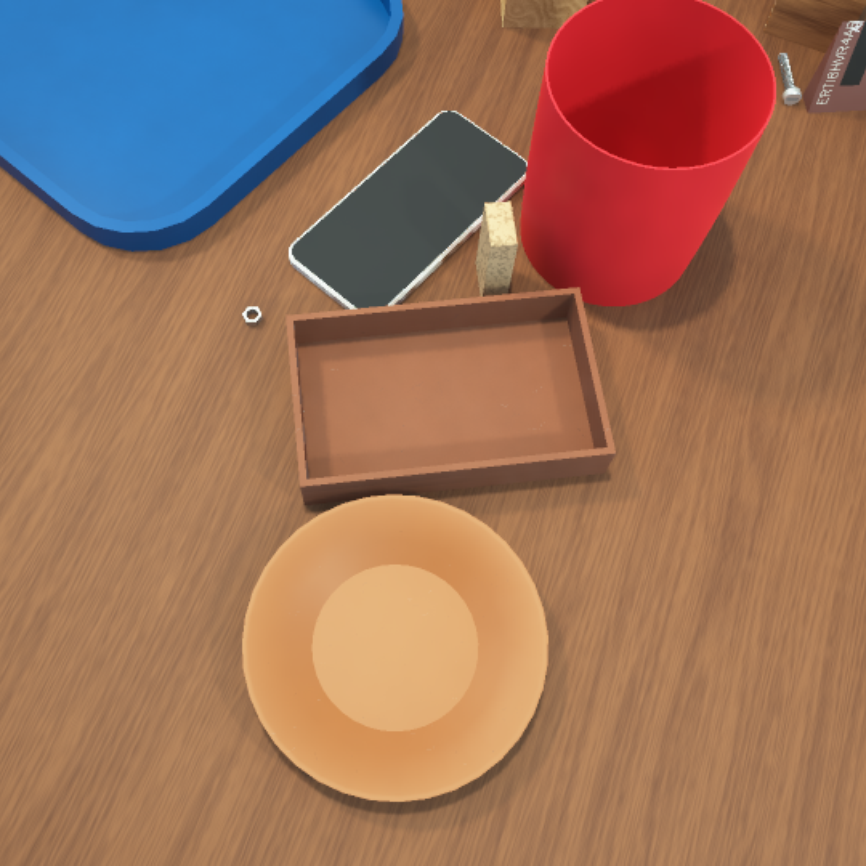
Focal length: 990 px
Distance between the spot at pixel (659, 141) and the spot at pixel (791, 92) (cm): 11
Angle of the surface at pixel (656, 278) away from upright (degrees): 3
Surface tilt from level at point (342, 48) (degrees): 0
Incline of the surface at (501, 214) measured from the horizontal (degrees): 0
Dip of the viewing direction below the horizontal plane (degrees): 67
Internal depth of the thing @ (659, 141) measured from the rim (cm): 12
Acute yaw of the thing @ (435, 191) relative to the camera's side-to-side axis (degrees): 49
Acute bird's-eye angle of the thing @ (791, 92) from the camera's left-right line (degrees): 88
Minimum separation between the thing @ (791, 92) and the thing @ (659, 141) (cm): 10
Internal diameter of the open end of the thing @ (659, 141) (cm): 11
